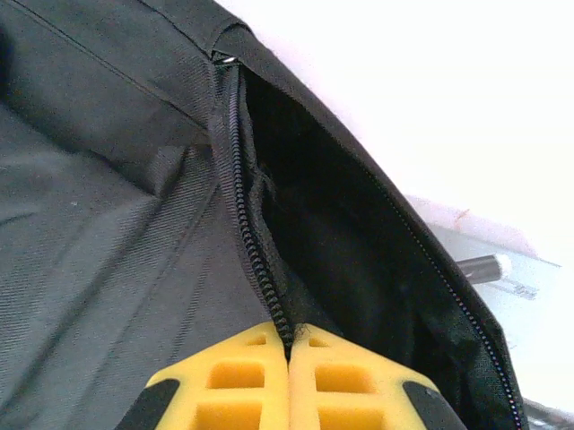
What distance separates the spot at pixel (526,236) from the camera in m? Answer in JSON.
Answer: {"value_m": 0.219}
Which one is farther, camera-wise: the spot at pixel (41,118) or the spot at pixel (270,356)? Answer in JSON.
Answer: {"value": "spot at pixel (41,118)"}
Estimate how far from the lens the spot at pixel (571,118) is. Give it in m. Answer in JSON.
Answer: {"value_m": 0.213}
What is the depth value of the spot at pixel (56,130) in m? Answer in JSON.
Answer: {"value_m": 0.239}
